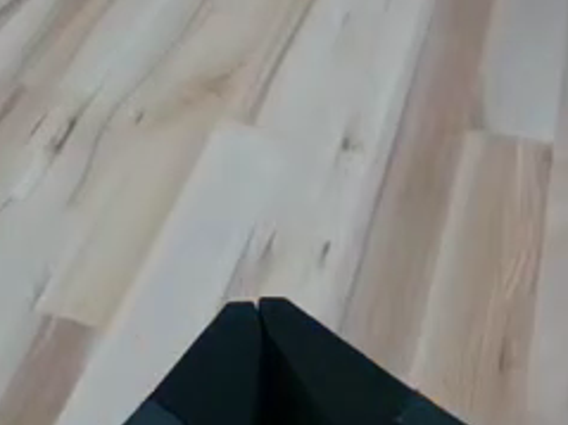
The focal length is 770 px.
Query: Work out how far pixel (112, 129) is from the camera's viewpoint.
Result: 43.3 cm
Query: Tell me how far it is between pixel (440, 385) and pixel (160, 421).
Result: 27.2 cm
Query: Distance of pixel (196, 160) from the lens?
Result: 41.5 cm
